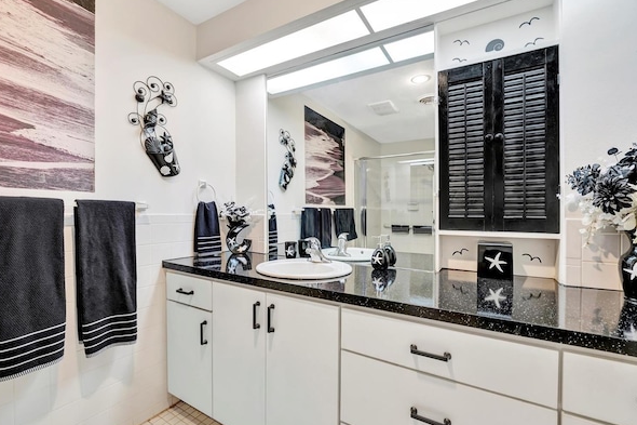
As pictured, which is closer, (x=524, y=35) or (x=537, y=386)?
(x=537, y=386)

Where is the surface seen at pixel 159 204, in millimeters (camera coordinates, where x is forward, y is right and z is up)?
(1710, -934, 44)

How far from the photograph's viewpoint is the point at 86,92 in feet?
4.61

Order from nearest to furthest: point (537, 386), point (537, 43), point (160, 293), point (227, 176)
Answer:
point (537, 386), point (537, 43), point (160, 293), point (227, 176)

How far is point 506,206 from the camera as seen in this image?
1333mm

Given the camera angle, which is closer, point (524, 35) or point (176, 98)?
point (524, 35)

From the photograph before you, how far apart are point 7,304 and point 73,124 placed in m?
0.80

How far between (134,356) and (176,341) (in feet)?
0.72

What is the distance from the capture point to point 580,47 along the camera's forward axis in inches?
47.5

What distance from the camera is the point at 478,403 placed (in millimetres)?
858

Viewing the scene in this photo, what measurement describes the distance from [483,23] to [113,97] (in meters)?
1.86

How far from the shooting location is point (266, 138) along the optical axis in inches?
81.5

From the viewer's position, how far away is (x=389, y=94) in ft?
5.63

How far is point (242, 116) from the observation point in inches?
85.1

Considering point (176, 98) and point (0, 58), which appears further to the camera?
point (176, 98)

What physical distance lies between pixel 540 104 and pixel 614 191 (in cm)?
46

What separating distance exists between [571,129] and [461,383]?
108cm

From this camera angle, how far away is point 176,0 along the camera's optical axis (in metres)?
1.73

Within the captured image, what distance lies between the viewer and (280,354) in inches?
48.9

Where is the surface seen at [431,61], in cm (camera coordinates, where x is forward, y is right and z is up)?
(154, 58, 78)

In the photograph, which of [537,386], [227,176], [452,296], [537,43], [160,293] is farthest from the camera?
[227,176]

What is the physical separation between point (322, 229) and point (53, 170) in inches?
54.9

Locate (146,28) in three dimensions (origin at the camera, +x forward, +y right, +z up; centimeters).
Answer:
(167, -98, 104)
